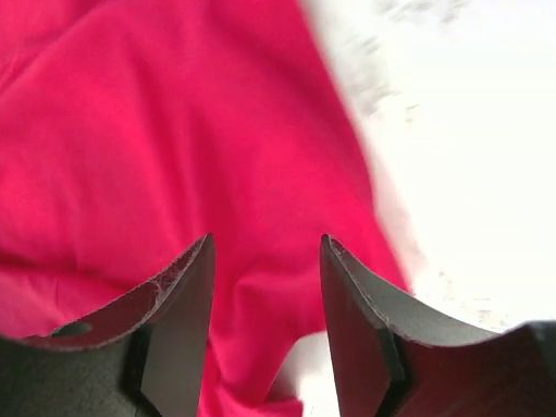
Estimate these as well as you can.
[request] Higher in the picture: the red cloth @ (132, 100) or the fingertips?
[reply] the red cloth @ (132, 100)
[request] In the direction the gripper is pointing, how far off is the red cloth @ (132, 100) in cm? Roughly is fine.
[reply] 11 cm
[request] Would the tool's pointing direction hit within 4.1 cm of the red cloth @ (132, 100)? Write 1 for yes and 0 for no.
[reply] 0
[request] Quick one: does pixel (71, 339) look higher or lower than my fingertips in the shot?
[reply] lower
